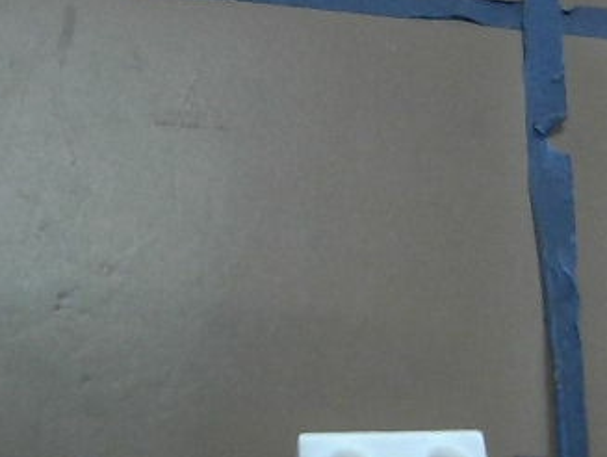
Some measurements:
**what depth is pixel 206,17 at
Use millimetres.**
Roughly 217 millimetres from the viewpoint.

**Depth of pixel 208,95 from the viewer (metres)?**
The camera is 0.206 metres from pixel 208,95.

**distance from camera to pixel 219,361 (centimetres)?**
About 17.5 centimetres from the camera.

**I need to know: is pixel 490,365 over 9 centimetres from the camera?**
yep

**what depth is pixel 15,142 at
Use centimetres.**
Close to 19.7 centimetres.

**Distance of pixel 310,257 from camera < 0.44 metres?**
yep

